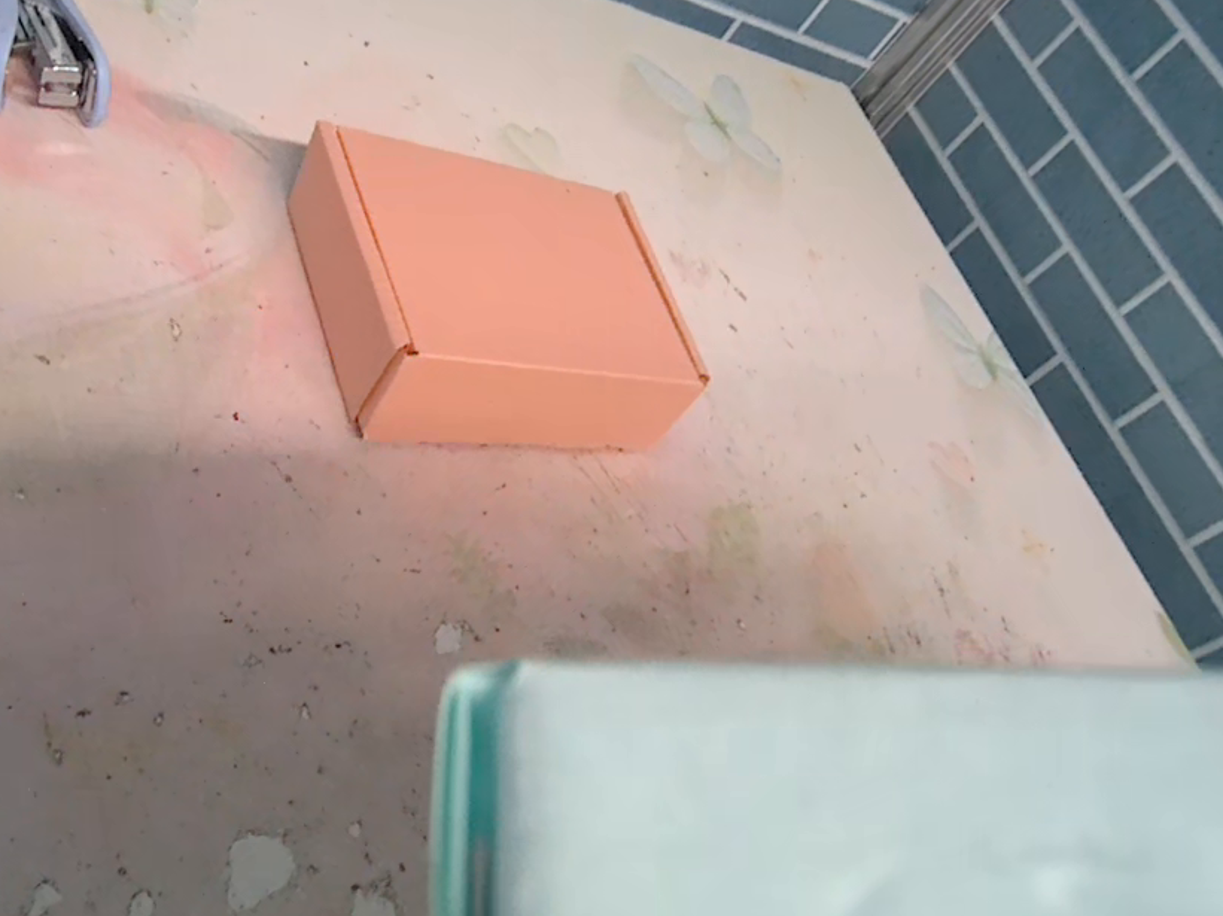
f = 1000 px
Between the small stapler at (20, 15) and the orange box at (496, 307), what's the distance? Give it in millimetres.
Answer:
about 189 mm
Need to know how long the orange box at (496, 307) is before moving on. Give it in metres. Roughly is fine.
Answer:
about 0.17 m
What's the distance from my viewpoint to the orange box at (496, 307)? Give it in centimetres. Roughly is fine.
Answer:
about 37 cm
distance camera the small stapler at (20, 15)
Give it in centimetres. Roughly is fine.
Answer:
about 34 cm
